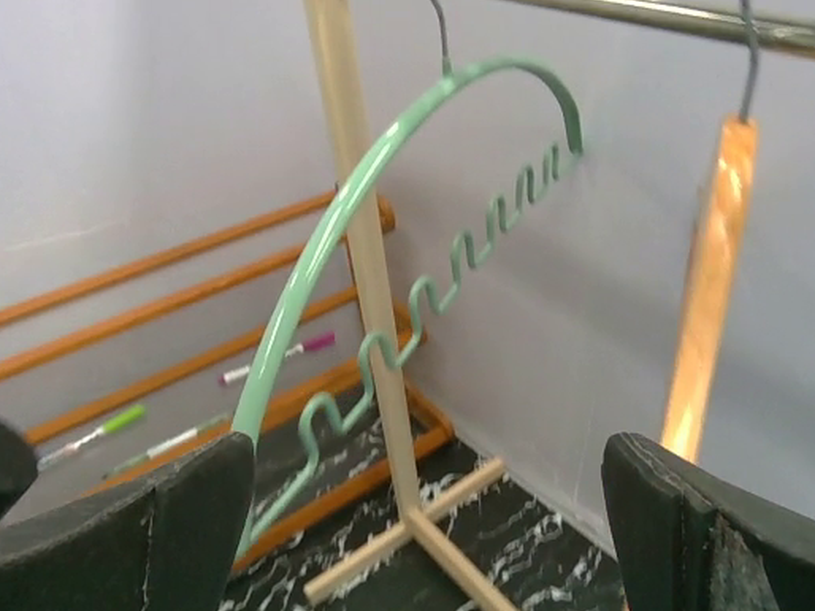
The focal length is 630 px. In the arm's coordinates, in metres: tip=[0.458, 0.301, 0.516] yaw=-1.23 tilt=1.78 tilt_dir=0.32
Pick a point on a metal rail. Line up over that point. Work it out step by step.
Metal rail: pixel (715, 27)
Where the gripper would land: below the image
Error right in the image ≈ 0.134 m
Error up in the image ≈ 0.218 m
Image right, in the arm's axes = (cos(yaw), sin(yaw)) = (cos(-1.23), sin(-1.23)) = (0.334, -0.942)
Image up, in the arm's axes = (-sin(yaw), cos(yaw)) = (0.942, 0.334)
Move = error right × image right + error up × image up = 0.134 × (0.334, -0.942) + 0.218 × (0.942, 0.334) = (0.250, -0.053) m
New position = tip + move = (0.458, 0.301) + (0.250, -0.053) = (0.708, 0.248) m
Distance to move = √(0.250² + (-0.053)²) = 0.256 m
Lined up already (within 0.02 m)? 0.256 ≥ 0.02, so no
